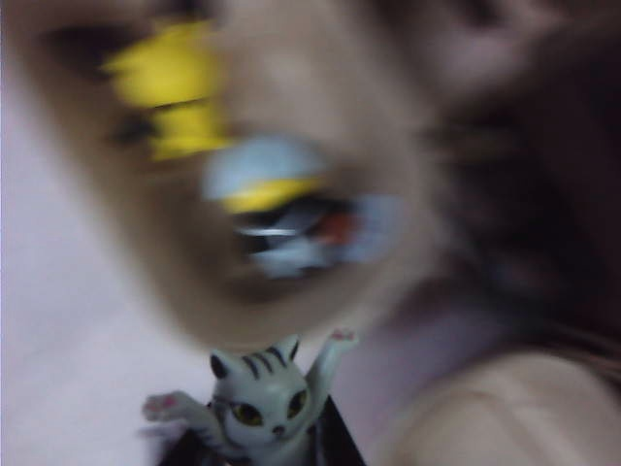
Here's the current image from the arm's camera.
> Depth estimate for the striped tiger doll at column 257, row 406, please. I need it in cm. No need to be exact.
9 centimetres
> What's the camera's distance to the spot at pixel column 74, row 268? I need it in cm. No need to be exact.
20 centimetres
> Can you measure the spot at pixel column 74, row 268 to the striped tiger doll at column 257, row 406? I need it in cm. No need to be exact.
15 centimetres
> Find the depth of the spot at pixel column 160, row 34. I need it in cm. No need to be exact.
18 centimetres
